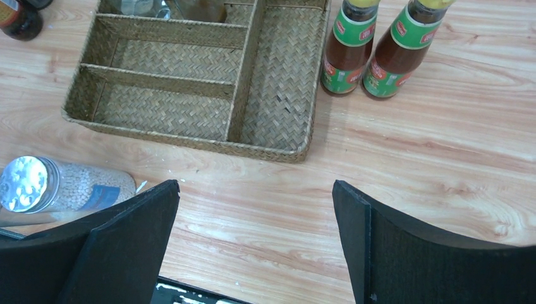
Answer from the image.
- How far is the woven tray at <203, 85> in front of your fingers, counting only the direction they point?
- About 0.233 metres along the axis.
- The white-lidded jar at <47, 185>: still ahead of the fingertips after they advance 0.04 metres in the direction they face? Reply YES or NO.
- YES
- Horizontally speaking, is the woven tray at <203, 85> right of the tool tip? Reply YES or NO.
- NO
